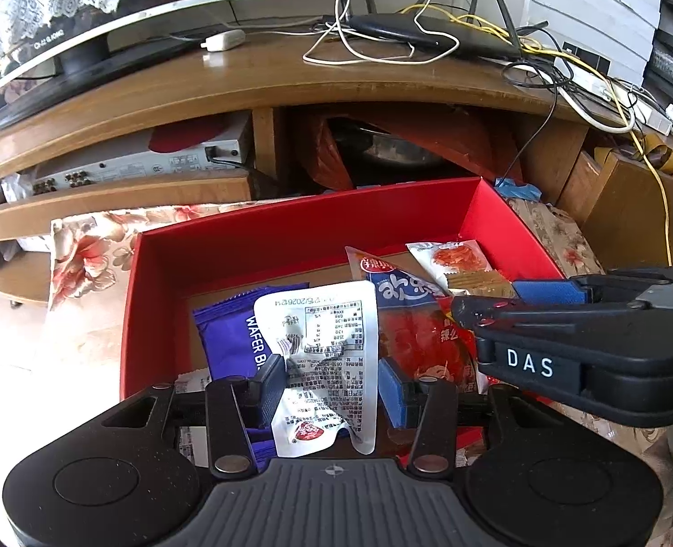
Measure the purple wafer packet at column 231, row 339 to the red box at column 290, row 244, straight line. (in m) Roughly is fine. 0.09 m.
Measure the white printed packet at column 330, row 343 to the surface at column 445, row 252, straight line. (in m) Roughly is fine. 0.15 m.
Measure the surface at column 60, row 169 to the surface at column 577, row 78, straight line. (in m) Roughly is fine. 0.81 m.
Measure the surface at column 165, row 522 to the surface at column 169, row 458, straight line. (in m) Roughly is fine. 0.02 m.
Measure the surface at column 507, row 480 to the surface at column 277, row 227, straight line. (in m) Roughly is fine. 0.22 m.
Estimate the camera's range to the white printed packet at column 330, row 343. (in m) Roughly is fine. 0.15 m.
